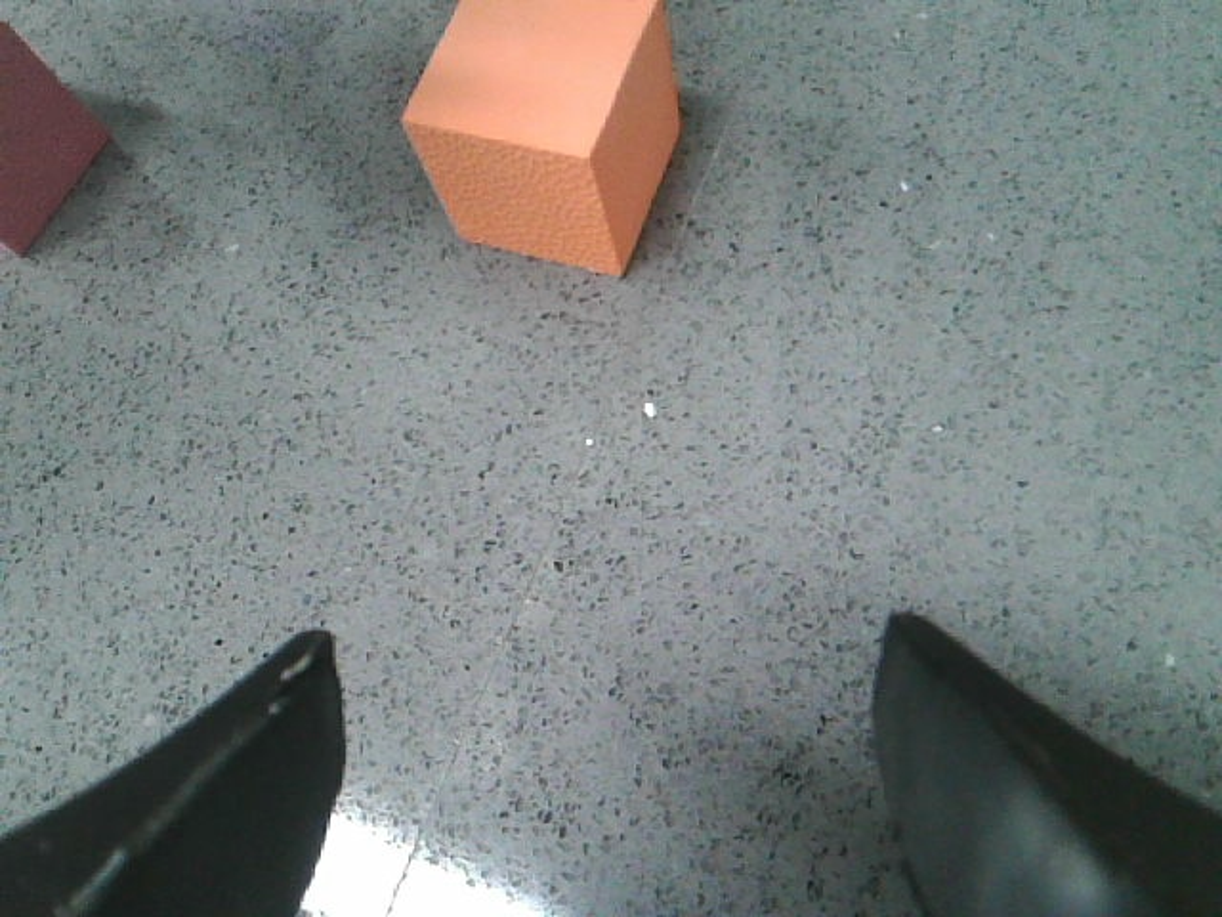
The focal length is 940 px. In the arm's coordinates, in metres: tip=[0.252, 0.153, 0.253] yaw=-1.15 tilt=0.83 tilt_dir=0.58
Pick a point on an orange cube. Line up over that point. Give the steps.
Orange cube: pixel (550, 123)
Where the gripper would land: (730, 801)
Gap right in the image ≈ -0.031 m
Gap up in the image ≈ 0.171 m
Image right, in the arm's axes = (cos(yaw), sin(yaw)) = (cos(-1.15), sin(-1.15)) = (0.408, -0.913)
Image up, in the arm's axes = (-sin(yaw), cos(yaw)) = (0.913, 0.408)
Move = gap right × image right + gap up × image up = -0.031 × (0.408, -0.913) + 0.171 × (0.913, 0.408) = (0.143, 0.098) m
Target = tip + move = (0.252, 0.153) + (0.143, 0.098) = (0.395, 0.251) m
Distance to move = √(0.143² + 0.098²) = 0.173 m
Lined up before the move (within 0.02 m)? 0.173 ≥ 0.02, so no
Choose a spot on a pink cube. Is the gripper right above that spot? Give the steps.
Pink cube: pixel (39, 136)
Where the gripper would land: (730, 801)
Gap right in the image ≈ -0.227 m
Gap up in the image ≈ 0.229 m
Image right, in the arm's axes = (cos(yaw), sin(yaw)) = (cos(-1.15), sin(-1.15)) = (0.408, -0.913)
Image up, in the arm's axes = (-sin(yaw), cos(yaw)) = (0.913, 0.408)
Move = gap right × image right + gap up × image up = -0.227 × (0.408, -0.913) + 0.229 × (0.913, 0.408) = (0.116, 0.301) m
Target = tip + move = (0.252, 0.153) + (0.116, 0.301) = (0.368, 0.454) m
Distance to move = √(0.116² + 0.301²) = 0.323 m
Lined up (within 0.02 m)? 0.323 ≥ 0.02, so no
